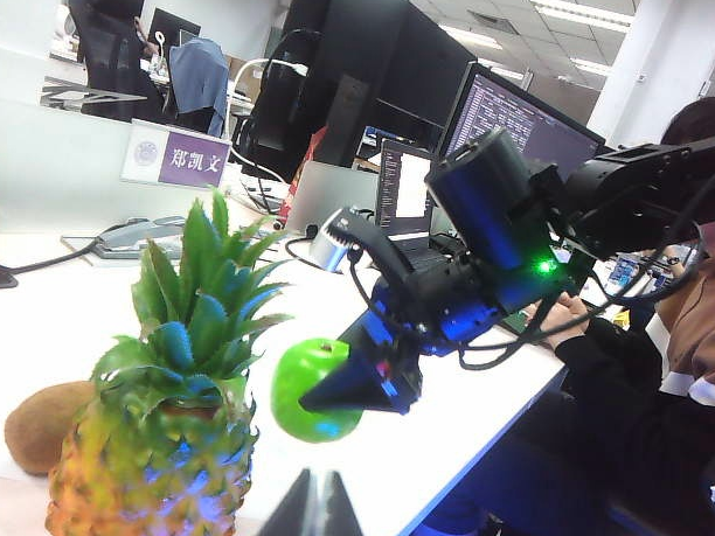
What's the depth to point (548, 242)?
~326 mm
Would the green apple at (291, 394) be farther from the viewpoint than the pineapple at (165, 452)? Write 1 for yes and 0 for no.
1
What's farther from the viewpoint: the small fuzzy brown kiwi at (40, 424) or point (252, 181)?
Point (252, 181)
